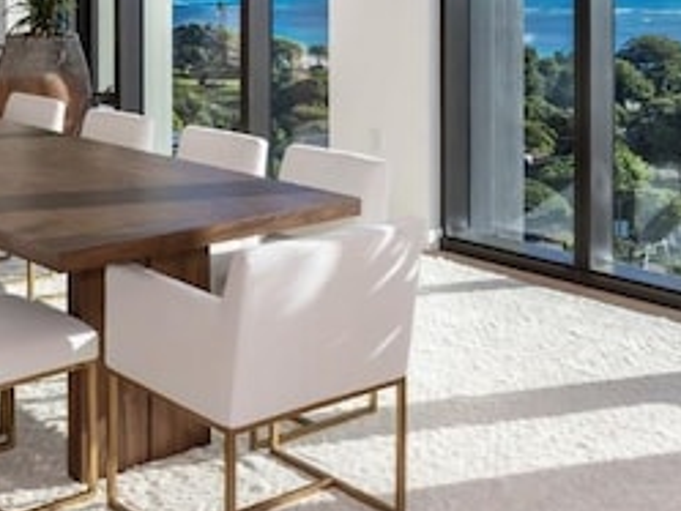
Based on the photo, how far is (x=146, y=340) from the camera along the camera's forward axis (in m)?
3.12

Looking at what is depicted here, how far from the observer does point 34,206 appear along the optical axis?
11.3ft

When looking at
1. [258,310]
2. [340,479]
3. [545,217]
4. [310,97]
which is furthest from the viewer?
[310,97]

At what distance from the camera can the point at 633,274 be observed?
5700mm

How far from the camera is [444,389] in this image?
434cm

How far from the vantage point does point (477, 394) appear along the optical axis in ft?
14.1

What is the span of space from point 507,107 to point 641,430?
2.48 metres

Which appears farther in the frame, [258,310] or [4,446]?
[4,446]

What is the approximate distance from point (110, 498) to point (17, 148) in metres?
1.61

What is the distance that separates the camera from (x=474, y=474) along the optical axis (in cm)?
365

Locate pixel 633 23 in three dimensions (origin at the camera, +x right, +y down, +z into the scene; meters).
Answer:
(1.24, -0.99, 5.65)

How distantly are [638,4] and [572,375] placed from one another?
6.20 feet

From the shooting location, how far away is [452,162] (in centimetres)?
629

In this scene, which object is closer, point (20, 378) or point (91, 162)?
point (20, 378)

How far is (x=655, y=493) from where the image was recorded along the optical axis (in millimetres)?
3572

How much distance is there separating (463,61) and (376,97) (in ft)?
1.56

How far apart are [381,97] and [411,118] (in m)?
0.22

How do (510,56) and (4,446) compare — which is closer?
(4,446)

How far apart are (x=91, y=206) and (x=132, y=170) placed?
0.61 m

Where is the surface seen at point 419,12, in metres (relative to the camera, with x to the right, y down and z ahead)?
(0.37, -1.15, 6.14)

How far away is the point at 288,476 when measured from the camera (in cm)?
359

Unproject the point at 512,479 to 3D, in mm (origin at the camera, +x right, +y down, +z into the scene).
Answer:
(454, 594, 3625)

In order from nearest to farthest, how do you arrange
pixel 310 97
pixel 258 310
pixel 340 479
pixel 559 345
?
1. pixel 258 310
2. pixel 340 479
3. pixel 559 345
4. pixel 310 97
